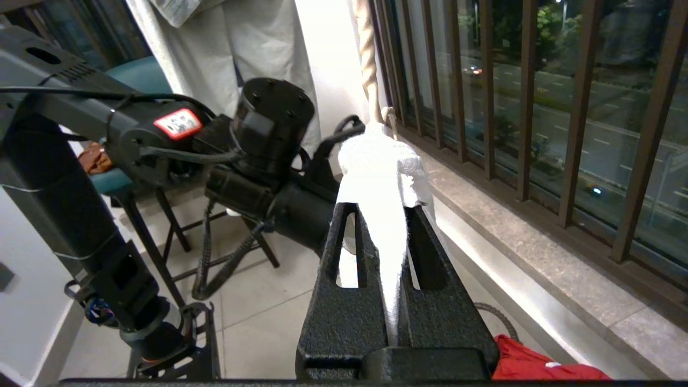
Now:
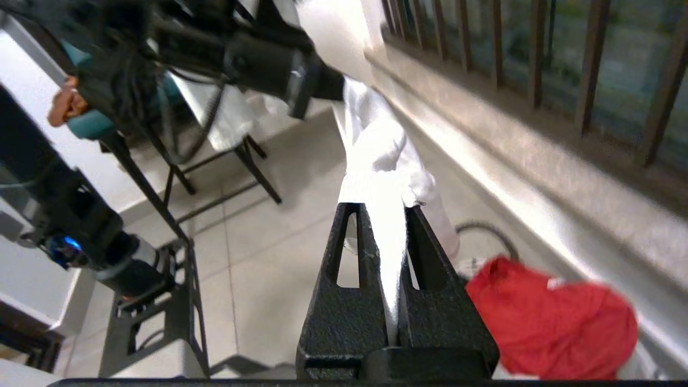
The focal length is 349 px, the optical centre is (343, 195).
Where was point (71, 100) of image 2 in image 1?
[97, 159]
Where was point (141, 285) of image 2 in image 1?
[164, 348]
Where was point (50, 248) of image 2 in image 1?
[88, 309]
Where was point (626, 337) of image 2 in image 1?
out of view
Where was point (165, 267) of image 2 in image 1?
[188, 330]
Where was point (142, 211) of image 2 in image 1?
hidden
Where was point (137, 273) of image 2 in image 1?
[164, 337]
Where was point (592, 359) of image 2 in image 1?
out of view
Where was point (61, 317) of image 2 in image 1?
[33, 378]
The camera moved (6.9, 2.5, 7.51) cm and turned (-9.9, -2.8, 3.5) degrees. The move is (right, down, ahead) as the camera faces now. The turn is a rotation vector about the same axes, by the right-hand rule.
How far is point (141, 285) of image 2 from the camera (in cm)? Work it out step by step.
In image 1: (164, 348)
Lens distortion: small
With the camera's turn undone = (164, 348) rotated by (9.9, 2.8, -3.5) degrees = (202, 287)
Disparity in x = 202 - 141 = 61 px
Pixels from centre = 202 - 343 = -141 px
Depth = (focal length · move right - pixels from centre · move ahead) / disparity = (349 · 6.9 - (-141) · 7.51) / 61 = (2408.1 - (-1058.91)) / 61 = 3467.01 / 61 = 56.8 cm
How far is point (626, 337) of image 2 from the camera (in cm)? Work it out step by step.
In image 1: out of view, so can't triangulate
Depth ≈ 37.5 cm
